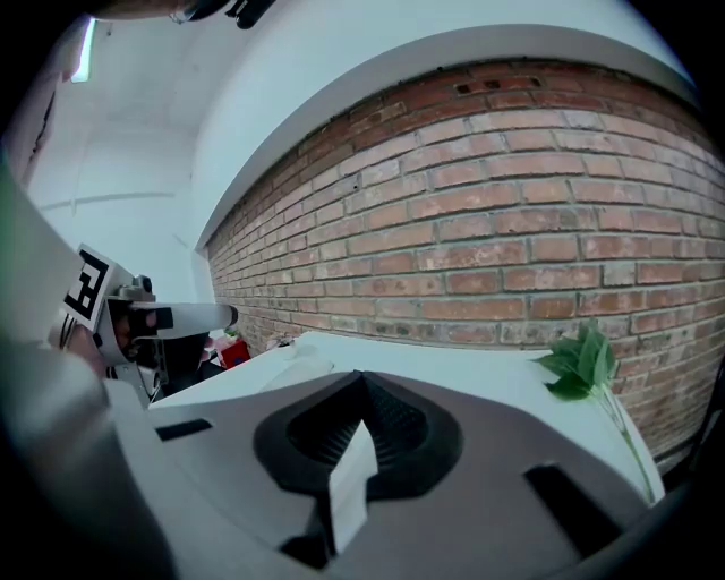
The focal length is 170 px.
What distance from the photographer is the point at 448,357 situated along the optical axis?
339 millimetres

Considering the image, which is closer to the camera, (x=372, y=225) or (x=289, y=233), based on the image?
(x=372, y=225)

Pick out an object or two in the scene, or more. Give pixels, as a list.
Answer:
- handset (304, 368)

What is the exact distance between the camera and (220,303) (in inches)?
54.82

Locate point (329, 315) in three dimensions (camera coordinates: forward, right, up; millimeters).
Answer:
(560, -108, -97)

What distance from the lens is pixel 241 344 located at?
1105mm

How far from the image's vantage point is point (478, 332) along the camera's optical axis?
0.325m

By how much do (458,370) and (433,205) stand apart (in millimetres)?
346

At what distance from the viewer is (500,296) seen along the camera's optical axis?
29.2 cm

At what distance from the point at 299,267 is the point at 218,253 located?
118.5cm

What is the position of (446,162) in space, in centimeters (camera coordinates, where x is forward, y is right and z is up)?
(29.9, 18.4, 26.8)

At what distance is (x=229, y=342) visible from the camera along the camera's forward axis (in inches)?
42.76

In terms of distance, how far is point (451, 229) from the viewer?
325 mm

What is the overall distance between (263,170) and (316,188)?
0.319m

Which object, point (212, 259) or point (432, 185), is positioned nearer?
point (432, 185)

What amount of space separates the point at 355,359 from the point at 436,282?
0.271 metres

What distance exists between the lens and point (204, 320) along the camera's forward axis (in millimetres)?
126

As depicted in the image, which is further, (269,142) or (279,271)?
(279,271)
